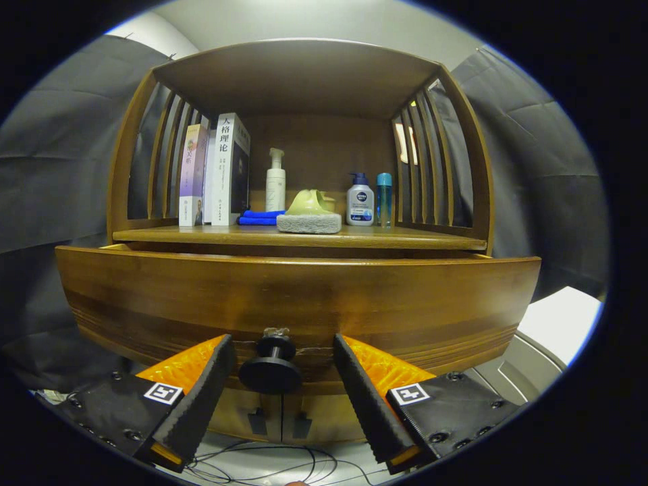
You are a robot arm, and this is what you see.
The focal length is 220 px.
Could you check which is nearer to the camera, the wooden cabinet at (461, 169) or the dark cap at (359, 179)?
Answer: I'd say the wooden cabinet.
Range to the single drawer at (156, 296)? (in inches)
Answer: Close to 5.1 inches.
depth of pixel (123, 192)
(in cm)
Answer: It's 22.2 centimetres away.
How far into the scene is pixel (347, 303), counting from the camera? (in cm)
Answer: Somewhere near 14.3 centimetres.
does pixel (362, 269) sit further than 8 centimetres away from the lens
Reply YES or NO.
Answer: YES
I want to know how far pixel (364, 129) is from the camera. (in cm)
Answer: Pixel (364, 129) sits about 55.4 centimetres away.
